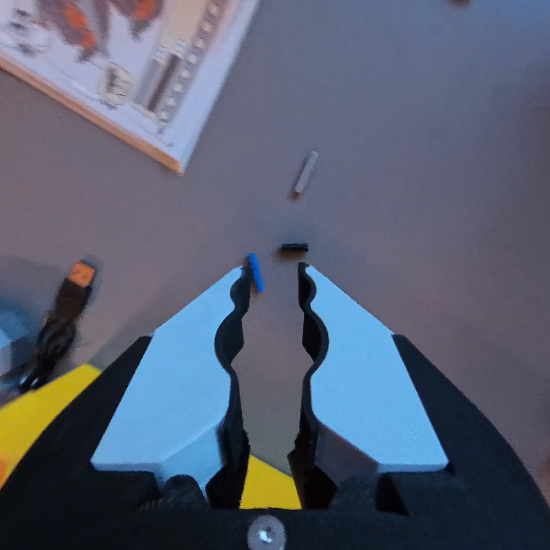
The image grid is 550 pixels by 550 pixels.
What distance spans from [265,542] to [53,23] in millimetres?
251

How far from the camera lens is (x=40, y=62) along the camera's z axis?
0.642 ft

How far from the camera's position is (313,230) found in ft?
0.68

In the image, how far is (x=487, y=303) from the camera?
8.30 inches

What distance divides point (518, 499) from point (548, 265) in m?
0.20

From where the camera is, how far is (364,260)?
0.690 feet

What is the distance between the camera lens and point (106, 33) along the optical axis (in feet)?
0.62

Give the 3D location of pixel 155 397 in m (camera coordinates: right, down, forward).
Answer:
(-0.027, 0.028, 0.075)

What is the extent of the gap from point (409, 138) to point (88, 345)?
0.24m

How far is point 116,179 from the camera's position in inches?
8.23

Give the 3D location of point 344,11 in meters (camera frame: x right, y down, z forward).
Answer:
(0.035, -0.132, 0.184)

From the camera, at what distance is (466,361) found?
21.9 centimetres

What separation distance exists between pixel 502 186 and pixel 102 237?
0.787 feet

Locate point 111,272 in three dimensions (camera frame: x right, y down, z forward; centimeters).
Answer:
(-10.6, 0.0, 22.1)

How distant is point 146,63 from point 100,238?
0.336 ft

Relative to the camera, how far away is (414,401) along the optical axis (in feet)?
0.24

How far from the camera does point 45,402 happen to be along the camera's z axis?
0.604 ft
